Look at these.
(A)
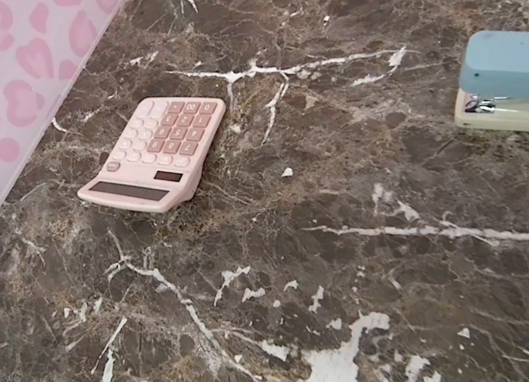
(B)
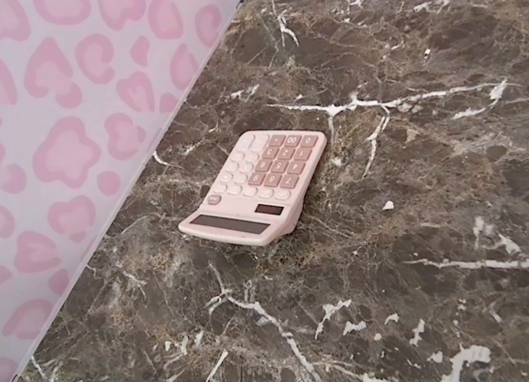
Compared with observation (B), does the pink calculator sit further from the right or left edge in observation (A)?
right
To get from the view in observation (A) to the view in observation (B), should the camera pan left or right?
left
